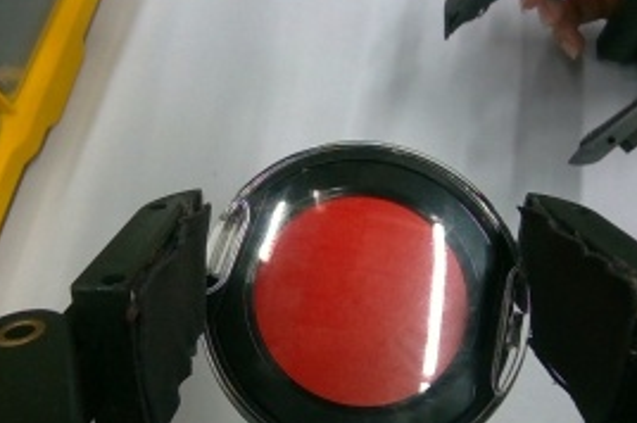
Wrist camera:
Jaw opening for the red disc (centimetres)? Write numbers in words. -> three centimetres
